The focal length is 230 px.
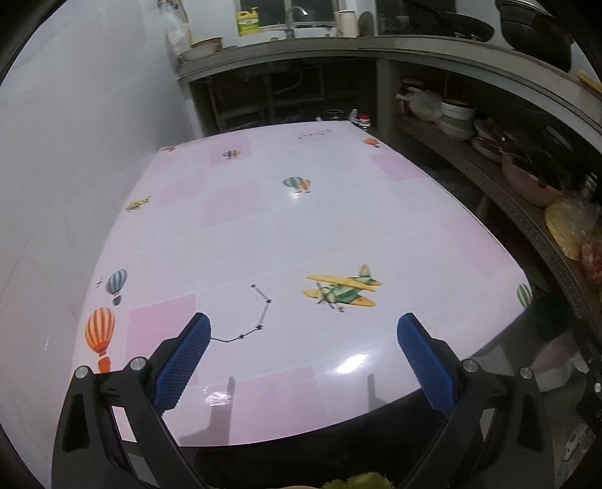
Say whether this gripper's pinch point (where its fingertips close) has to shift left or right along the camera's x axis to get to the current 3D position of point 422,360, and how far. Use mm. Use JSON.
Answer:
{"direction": "right", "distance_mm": 50}

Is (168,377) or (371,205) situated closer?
(168,377)

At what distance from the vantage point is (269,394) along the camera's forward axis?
153mm

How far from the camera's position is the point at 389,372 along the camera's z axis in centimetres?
15.4

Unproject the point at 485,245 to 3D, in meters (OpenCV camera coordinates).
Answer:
(0.232, -0.009, 0.223)

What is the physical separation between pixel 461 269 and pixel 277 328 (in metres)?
0.201

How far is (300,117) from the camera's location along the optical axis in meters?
1.395

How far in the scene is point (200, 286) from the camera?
8.91 inches

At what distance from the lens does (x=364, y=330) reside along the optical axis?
0.182 meters

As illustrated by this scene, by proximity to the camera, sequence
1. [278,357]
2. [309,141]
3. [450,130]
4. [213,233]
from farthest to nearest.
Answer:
[450,130] > [309,141] > [213,233] > [278,357]

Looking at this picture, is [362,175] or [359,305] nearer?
[359,305]

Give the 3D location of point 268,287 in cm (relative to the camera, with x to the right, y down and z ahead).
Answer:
(-3.2, 3.3, 21.9)

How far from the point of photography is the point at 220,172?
0.399m

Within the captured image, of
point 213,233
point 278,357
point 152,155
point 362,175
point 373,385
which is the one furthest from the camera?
point 152,155

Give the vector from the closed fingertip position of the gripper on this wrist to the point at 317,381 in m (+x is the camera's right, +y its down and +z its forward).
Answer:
(0.013, 0.064, 0.026)

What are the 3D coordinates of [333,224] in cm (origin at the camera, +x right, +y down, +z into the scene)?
(3.8, -3.3, 27.0)

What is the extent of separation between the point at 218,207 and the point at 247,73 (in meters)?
1.121

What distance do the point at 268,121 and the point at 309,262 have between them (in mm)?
1513

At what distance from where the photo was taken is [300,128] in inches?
20.78

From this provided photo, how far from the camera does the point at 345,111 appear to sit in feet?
4.075

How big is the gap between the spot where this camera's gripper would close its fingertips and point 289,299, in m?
0.078

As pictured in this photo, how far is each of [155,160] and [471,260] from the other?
75.1cm

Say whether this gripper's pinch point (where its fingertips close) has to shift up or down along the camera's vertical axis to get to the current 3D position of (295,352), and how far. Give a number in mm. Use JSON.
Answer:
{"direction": "down", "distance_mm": 46}

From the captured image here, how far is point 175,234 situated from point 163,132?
0.700 meters

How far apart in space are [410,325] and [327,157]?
0.362m

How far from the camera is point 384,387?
147 mm

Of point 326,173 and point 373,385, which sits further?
point 326,173
